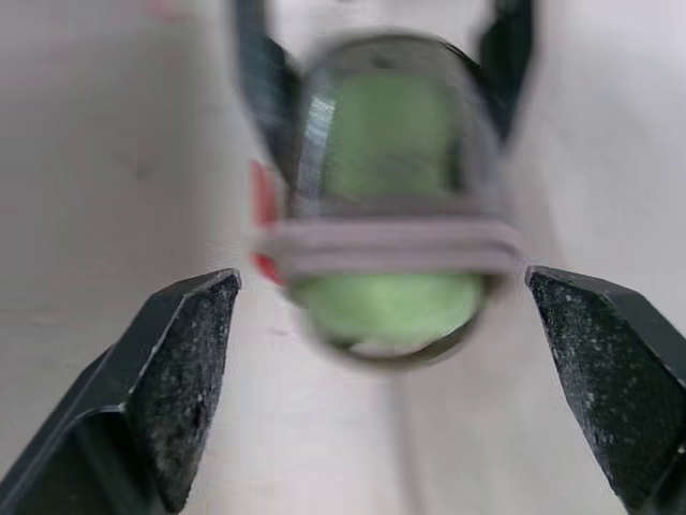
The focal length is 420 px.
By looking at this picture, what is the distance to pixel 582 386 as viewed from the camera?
0.264ft

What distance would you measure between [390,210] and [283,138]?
4.3 centimetres

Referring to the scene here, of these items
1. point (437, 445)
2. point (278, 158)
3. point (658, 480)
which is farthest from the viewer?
point (437, 445)

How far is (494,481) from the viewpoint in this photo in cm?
13.2

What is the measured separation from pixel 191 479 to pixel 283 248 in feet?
0.15

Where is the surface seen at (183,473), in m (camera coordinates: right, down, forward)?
(-0.027, 0.036, 0.069)

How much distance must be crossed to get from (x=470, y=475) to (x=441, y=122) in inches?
4.38

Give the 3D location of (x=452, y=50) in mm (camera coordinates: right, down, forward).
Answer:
(32, -61, 123)

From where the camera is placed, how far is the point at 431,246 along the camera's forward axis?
0.09 meters

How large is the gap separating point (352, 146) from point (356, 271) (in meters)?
0.03

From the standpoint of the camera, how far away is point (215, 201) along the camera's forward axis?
16.1 centimetres

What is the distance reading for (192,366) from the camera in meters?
0.07

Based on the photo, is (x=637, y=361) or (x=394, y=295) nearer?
(x=637, y=361)

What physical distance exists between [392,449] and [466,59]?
5.02 inches

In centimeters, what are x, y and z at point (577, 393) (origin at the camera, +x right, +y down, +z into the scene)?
(4.7, 2.7, 8.2)

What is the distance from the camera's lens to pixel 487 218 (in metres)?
0.09

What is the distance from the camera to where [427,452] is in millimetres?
140

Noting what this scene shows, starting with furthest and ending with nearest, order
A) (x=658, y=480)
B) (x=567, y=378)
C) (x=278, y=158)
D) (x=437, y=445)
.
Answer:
(x=437, y=445)
(x=278, y=158)
(x=567, y=378)
(x=658, y=480)

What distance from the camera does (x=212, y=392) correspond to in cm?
8.3

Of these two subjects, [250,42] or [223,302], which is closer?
[223,302]

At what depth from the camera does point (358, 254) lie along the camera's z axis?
0.09 m

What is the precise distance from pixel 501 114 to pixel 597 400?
0.278ft

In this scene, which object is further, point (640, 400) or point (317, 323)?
point (317, 323)
